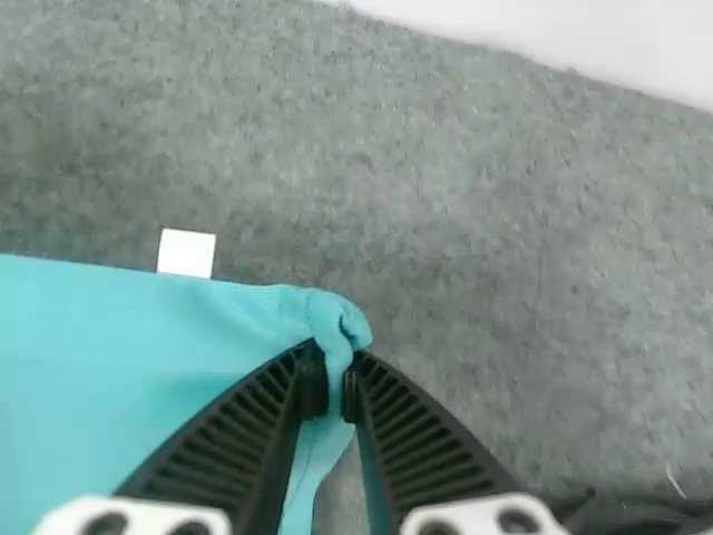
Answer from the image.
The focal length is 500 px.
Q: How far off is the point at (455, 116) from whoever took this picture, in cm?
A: 29.2
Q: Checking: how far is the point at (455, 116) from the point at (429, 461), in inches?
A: 9.4
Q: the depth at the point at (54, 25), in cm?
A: 27.5
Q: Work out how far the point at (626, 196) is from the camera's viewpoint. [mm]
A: 292
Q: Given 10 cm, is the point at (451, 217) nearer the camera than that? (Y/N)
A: N
